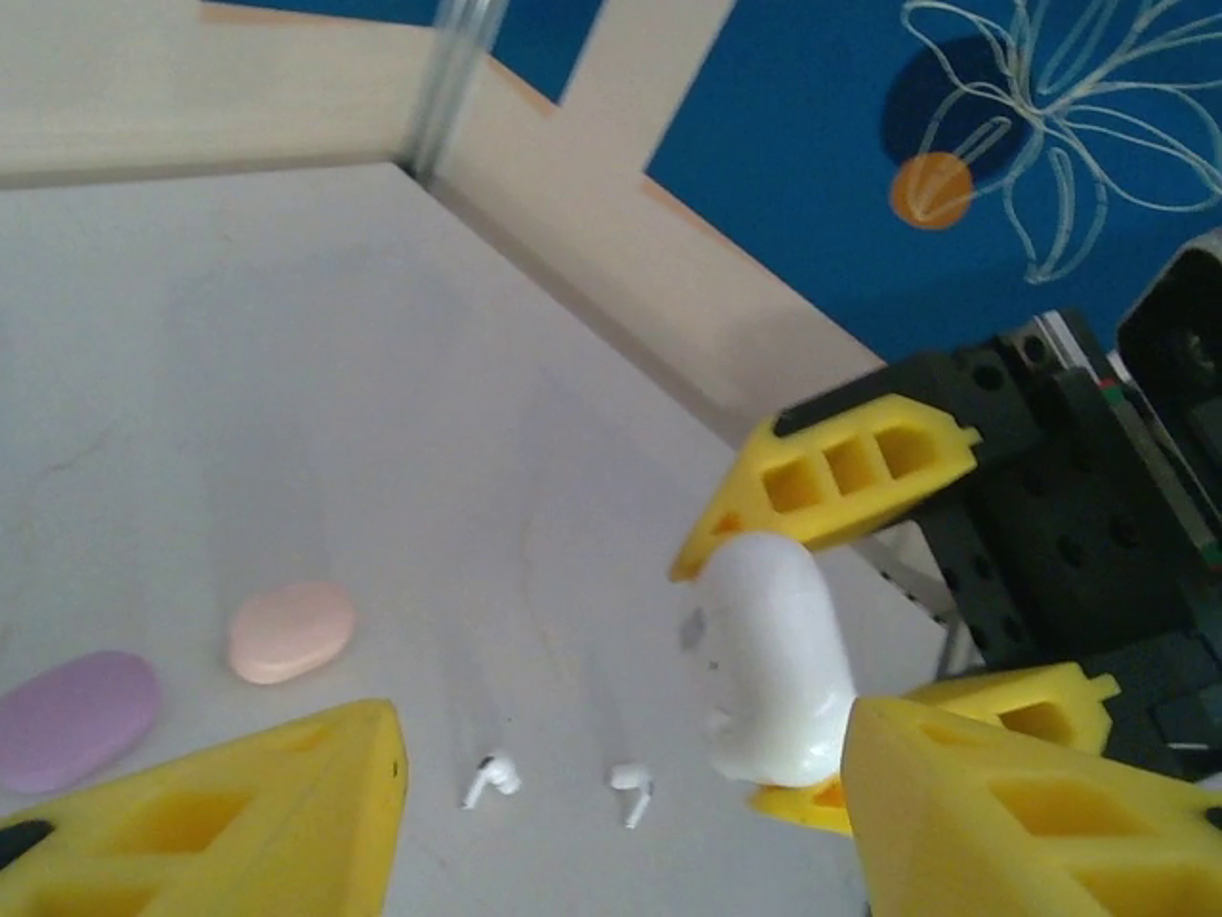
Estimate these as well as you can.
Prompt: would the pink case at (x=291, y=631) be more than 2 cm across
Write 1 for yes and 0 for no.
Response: 1

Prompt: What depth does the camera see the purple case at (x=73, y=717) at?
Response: about 29.0 cm

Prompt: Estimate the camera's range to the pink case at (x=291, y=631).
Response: about 35.5 cm

